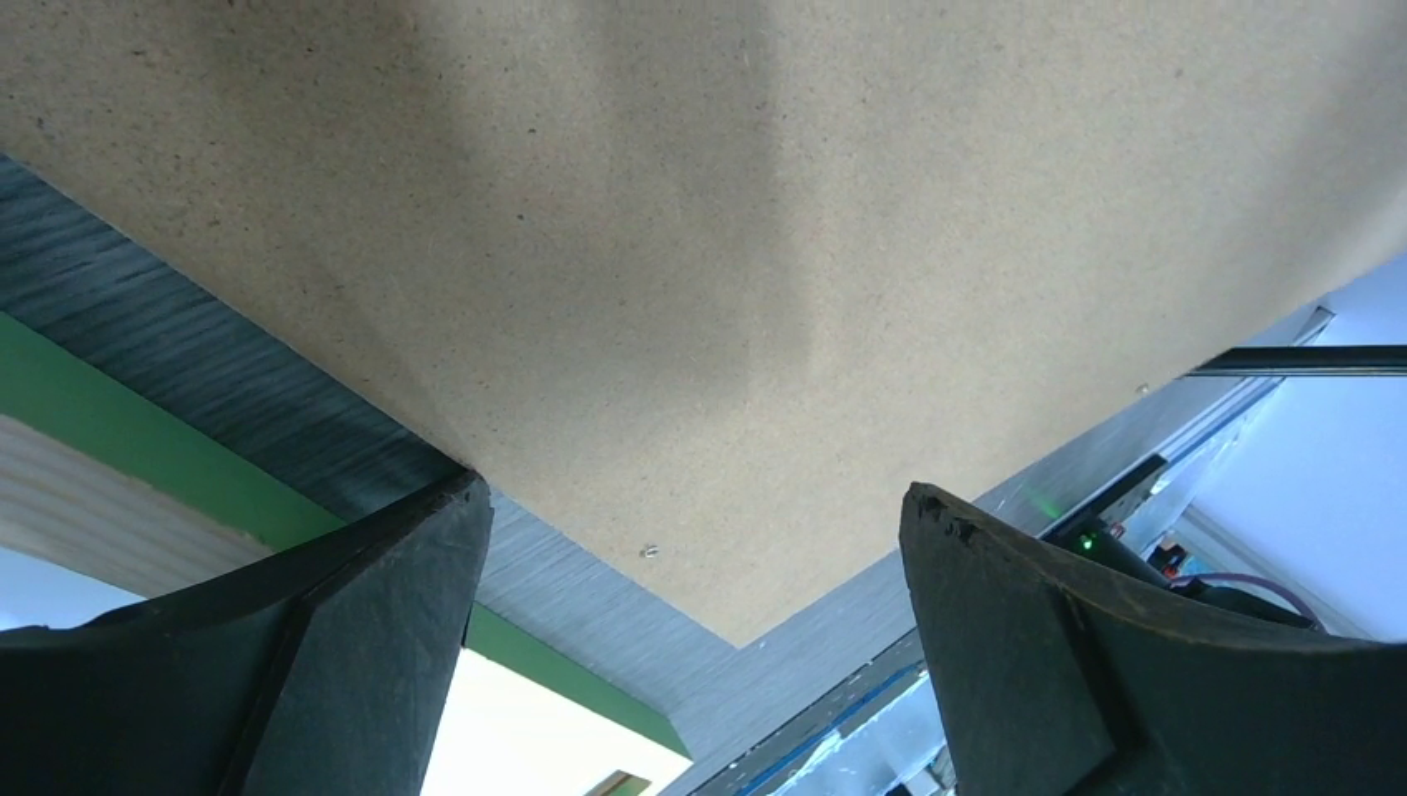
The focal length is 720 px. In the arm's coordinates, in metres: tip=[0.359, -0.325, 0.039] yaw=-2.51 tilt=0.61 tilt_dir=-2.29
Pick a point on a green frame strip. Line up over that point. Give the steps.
Green frame strip: at (100, 398)
Going straight down, the gripper lands at: (637, 429)
Error right in the picture ≈ -0.079 m
Error up in the picture ≈ 0.049 m
Picture right, in the arm's axes = (cos(yaw), sin(yaw)) = (cos(-2.51), sin(-2.51)) = (-0.807, -0.590)
Picture up, in the arm's axes = (-sin(yaw), cos(yaw)) = (0.590, -0.807)
Move = error right × picture right + error up × picture up = -0.079 × (-0.807, -0.590) + 0.049 × (0.590, -0.807) = (0.093, 0.007) m
Goal = tip + move = (0.359, -0.325) + (0.093, 0.007) = (0.452, -0.318) m
Length of the move = √(0.093² + 0.007²) = 0.093 m
Lined up before moving (within 0.02 m)? 0.093 ≥ 0.02, so no
